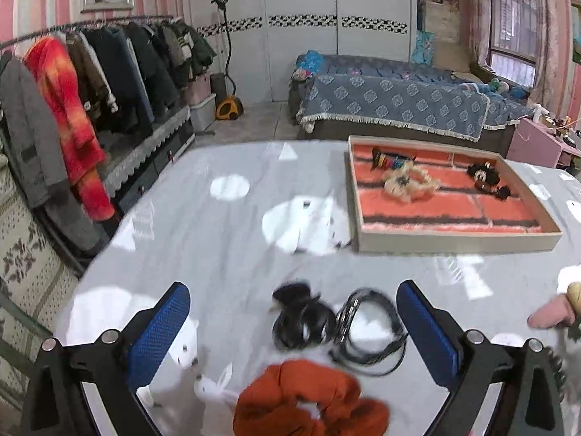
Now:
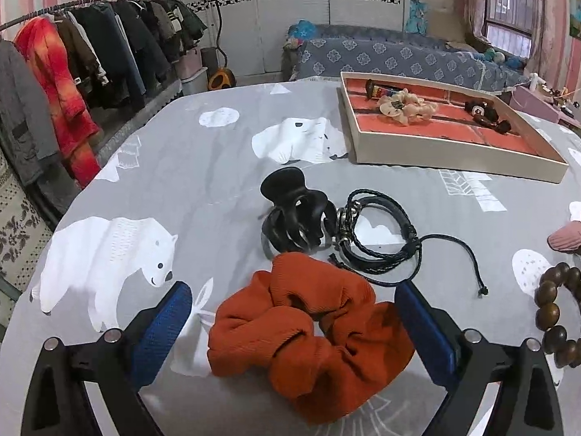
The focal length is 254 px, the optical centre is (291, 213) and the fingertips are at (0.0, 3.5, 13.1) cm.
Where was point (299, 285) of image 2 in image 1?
[303, 386]
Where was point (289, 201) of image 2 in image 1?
[297, 308]
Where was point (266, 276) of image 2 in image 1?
[276, 371]
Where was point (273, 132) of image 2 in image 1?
[282, 213]
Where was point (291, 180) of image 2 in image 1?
[299, 291]
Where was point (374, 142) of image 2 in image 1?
[375, 238]
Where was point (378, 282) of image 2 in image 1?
[366, 373]
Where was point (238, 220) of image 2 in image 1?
[251, 311]
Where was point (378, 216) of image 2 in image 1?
[373, 310]
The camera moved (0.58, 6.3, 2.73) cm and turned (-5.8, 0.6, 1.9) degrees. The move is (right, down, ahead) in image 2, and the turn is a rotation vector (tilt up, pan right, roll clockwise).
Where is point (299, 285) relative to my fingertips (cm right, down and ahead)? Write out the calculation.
Same point in image 1: (303, 386)
Lens distortion: too large to triangulate
Depth by eye ≈ 11.8 cm
Right of the camera ≈ 0.4 cm
Down from the camera ≈ 3.5 cm
Offset = (right, down, depth) - fingertips = (0.4, 3.5, 11.8) - (0.0, 3.5, 13.1) = (0.4, 0.0, -1.3) cm
Between the fingers? yes
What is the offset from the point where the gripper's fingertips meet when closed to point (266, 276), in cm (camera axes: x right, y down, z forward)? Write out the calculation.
Same point in image 1: (276, 371)
Lens distortion: too large to triangulate
Depth by eye ≈ 14.0 cm
Right of the camera = (x - centre x) · depth / focal length = (266 - 291) · 14.0 / 254 = -1.4 cm
Down from the camera = (y - centre y) · depth / focal length = (276 - 213) · 14.0 / 254 = 3.5 cm
Offset = (right, down, depth) - fingertips = (-1.4, 3.5, 14.0) - (0.0, 3.5, 13.1) = (-1.4, 0.0, 0.9) cm
Between the fingers? maybe
